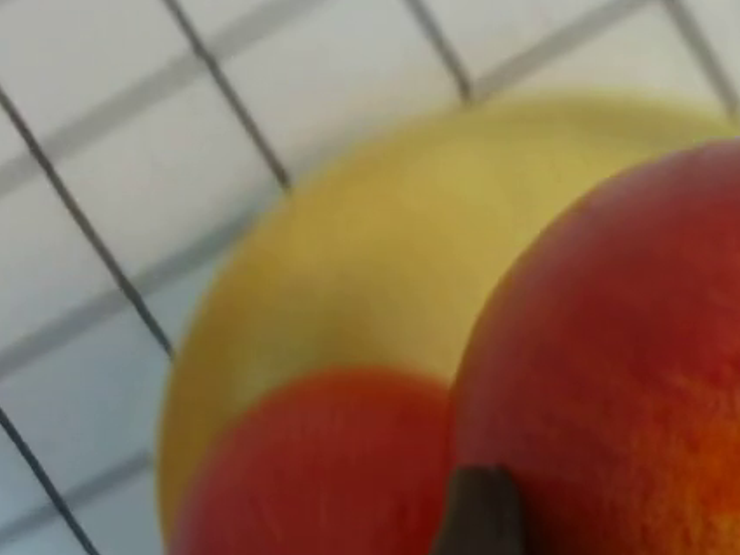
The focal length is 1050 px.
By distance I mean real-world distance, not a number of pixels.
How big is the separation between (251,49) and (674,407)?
191mm

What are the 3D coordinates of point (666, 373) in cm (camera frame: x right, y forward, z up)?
(2.6, 9.1, -0.8)

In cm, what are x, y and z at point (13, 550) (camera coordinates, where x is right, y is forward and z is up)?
(-9.6, 28.7, -7.4)

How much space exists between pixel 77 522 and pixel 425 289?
4.49 inches

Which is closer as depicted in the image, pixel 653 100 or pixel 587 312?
pixel 587 312

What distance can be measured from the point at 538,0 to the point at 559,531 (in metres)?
0.18

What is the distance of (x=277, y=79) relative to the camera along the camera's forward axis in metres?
0.26

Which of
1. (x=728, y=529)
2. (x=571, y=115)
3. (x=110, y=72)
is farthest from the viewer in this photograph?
(x=110, y=72)

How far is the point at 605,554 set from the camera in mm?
91

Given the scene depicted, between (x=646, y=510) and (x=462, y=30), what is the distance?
0.18 meters

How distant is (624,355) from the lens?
0.09 metres

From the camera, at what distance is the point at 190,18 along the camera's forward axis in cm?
26.2

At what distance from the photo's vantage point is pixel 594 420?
3.70 inches

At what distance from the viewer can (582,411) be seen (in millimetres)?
95

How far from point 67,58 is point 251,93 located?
47mm

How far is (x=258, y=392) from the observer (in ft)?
0.86

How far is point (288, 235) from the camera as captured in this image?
0.26m

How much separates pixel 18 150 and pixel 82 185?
0.061 ft

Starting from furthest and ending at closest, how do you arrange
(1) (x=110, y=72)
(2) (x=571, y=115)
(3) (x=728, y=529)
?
(1) (x=110, y=72) > (2) (x=571, y=115) > (3) (x=728, y=529)

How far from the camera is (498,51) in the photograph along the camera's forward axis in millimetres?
249

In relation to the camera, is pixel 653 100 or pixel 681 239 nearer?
pixel 681 239

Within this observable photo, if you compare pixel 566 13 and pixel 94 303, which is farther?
pixel 94 303

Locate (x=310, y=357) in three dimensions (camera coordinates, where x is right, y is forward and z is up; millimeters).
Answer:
(-15, 262, -20)
